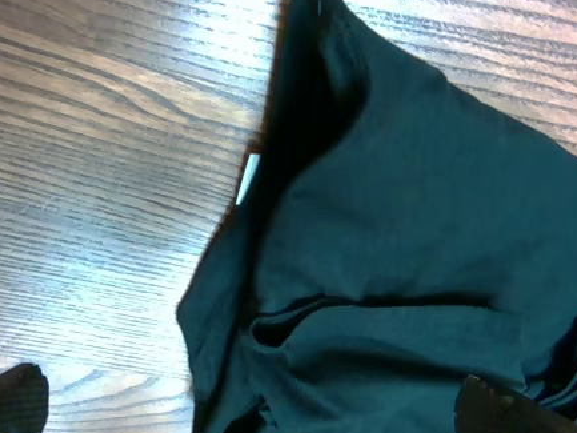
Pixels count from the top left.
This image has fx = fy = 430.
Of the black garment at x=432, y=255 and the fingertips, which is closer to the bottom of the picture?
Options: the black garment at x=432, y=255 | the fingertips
the fingertips

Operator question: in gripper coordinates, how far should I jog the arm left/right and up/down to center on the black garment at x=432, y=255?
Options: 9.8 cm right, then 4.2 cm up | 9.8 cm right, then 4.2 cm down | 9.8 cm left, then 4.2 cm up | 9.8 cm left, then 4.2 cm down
9.8 cm right, then 4.2 cm down

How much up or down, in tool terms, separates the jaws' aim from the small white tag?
1.5 cm up

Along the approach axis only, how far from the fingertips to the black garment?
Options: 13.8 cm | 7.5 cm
13.8 cm

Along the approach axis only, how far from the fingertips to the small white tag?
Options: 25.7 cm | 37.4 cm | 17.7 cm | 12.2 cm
12.2 cm

